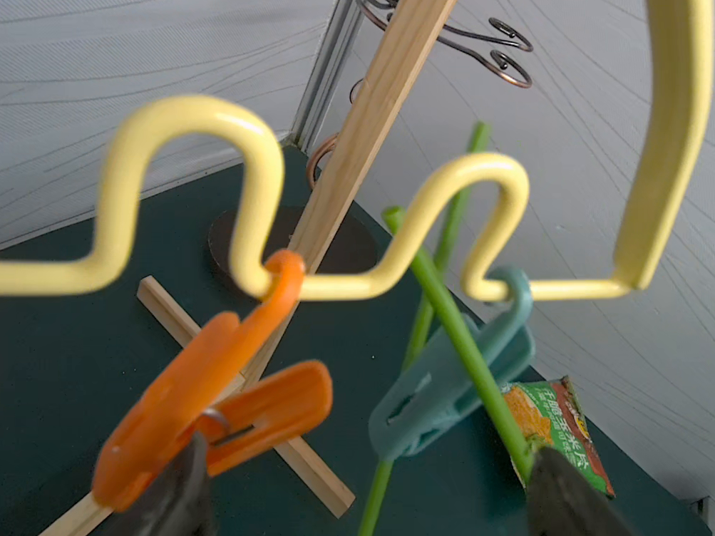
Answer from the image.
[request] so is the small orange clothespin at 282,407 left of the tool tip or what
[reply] yes
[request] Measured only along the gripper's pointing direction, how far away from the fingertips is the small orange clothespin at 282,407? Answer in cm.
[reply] about 1.4 cm
